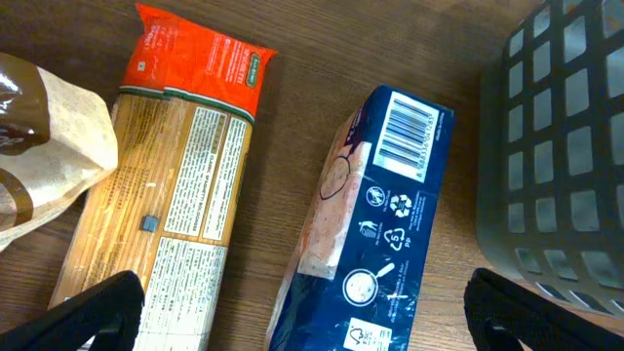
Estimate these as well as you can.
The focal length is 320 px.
Are the camera and the brown paper bag at (43, 146) separated by more than 10 centimetres?
A: No B: Yes
Answer:
B
Are the camera and the surface at (318, 195) separated by more than 41 centimetres?
A: Yes B: No
Answer:
B
Are the camera and the surface at (604, 229) separated by more than 9 centimetres?
A: Yes B: No
Answer:
A
Are the camera and the orange-topped pasta packet at (179, 167) separated by more than 40 centimetres?
A: Yes B: No
Answer:
B
